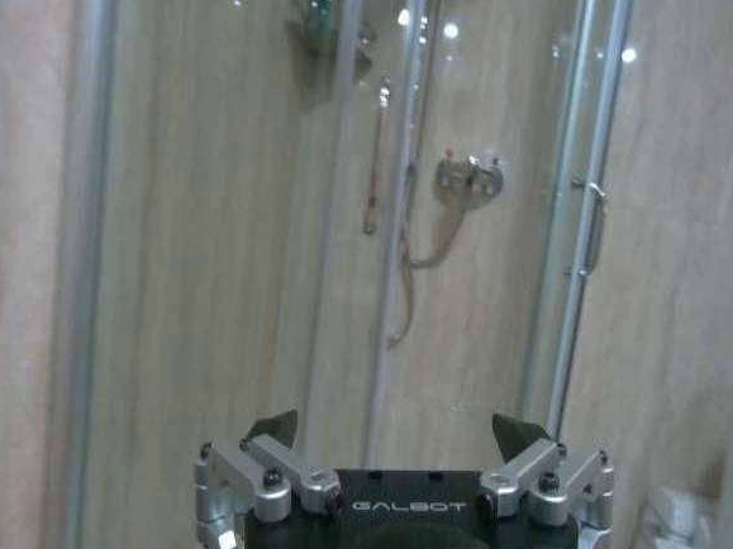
Operator: Say the depth of the spot at x=282, y=333.
Robot: 54.1 inches
Operator: Who's farther from the camera here, the spot at x=27, y=467 or the spot at x=693, y=386?
Robot: the spot at x=693, y=386
Operator: Is the spot at x=648, y=442 or is the spot at x=28, y=328 the farther one from the camera?
Robot: the spot at x=648, y=442
Operator: Find which of the spot at x=651, y=424 and the spot at x=209, y=282 lies farther from the camera.
Robot: the spot at x=651, y=424
Operator: How far is the spot at x=28, y=328 to the spot at x=651, y=424?
Robot: 58.7 inches
